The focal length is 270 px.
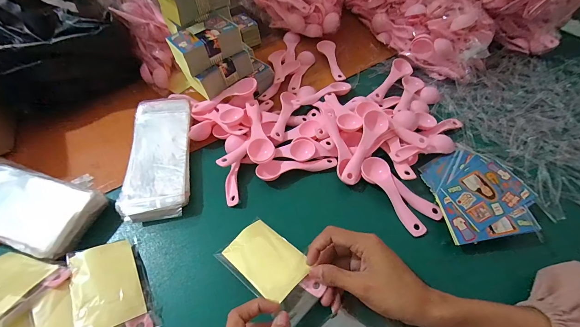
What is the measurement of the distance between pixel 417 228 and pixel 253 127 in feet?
0.83

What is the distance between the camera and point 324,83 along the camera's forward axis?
1.621 ft

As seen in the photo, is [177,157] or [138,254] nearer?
[138,254]

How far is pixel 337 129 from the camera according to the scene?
1.249 feet

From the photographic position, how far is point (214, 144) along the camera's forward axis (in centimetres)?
41.5

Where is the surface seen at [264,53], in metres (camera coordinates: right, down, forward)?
(-0.053, -0.230, 0.565)

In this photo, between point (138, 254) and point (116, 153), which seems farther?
point (116, 153)

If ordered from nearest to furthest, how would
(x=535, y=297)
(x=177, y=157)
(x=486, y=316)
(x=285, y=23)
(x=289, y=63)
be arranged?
(x=486, y=316)
(x=535, y=297)
(x=177, y=157)
(x=289, y=63)
(x=285, y=23)

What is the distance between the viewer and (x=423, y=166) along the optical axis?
1.240ft

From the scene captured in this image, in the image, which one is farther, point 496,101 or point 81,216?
point 496,101

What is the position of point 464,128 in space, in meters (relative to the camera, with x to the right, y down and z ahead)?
(0.268, -0.054, 0.411)

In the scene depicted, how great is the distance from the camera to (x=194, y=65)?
38.3cm

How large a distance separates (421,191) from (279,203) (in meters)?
0.19

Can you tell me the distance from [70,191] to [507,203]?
521 mm

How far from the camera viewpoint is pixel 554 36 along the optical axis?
0.48 meters

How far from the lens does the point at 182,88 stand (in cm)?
49.2

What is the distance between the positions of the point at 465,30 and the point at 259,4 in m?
0.38

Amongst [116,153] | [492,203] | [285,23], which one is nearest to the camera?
[492,203]

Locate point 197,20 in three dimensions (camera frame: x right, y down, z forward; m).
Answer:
(-0.139, -0.215, 0.408)

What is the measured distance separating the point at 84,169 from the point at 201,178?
0.580ft

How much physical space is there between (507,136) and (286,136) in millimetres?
328

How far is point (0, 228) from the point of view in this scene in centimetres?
31.0

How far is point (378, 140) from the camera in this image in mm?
372
